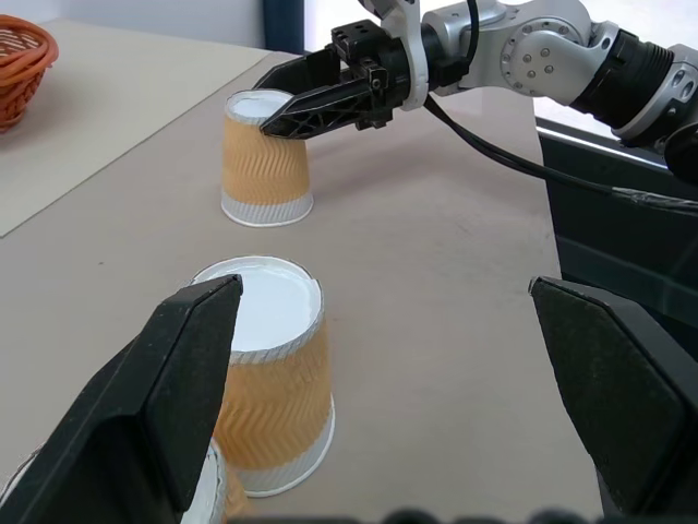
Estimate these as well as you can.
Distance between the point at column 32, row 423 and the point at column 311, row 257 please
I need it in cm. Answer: 17.6 centimetres.
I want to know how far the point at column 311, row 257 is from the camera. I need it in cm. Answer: 29.8 centimetres.
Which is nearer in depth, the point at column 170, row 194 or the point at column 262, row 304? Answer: The point at column 262, row 304.
